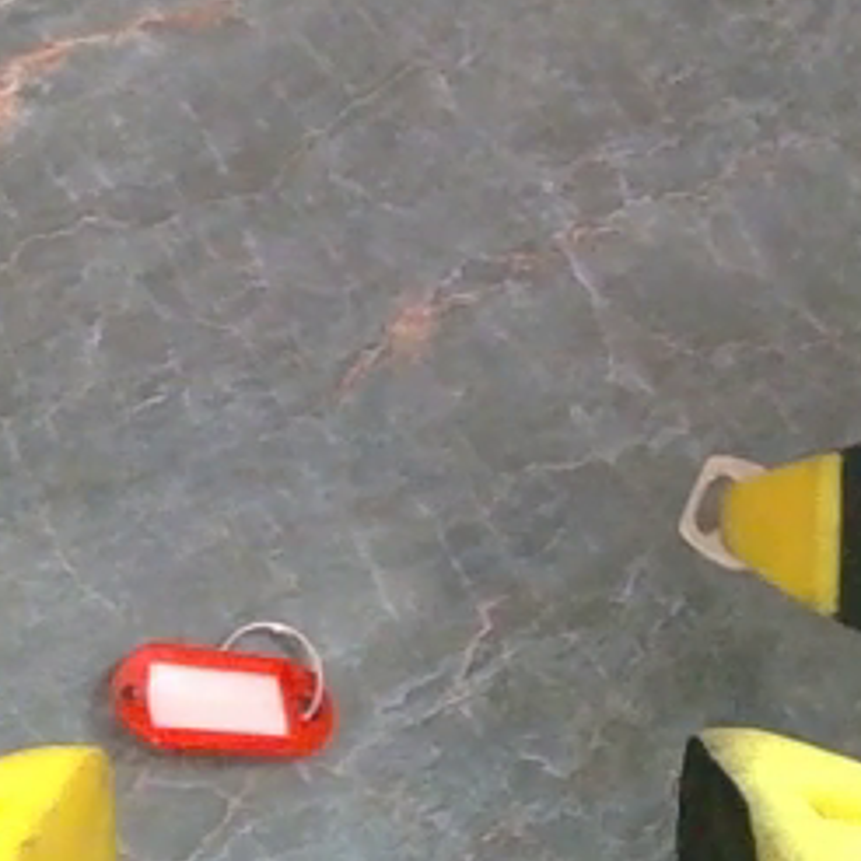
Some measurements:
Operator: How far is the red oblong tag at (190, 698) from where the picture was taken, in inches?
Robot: Close to 10.8 in.
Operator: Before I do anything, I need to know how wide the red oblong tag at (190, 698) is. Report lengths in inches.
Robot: That'd be about 0.8 in.
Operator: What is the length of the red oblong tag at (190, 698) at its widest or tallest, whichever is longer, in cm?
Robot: close to 4.9 cm
